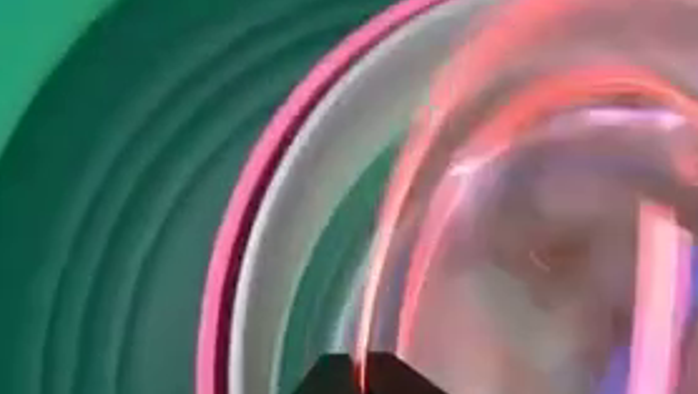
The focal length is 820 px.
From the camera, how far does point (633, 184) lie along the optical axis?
0.184 metres

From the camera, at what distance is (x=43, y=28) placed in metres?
0.221

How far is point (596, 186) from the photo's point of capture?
181 millimetres

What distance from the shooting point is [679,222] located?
185 mm

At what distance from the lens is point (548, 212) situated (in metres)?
0.178

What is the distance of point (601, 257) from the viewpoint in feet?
0.586
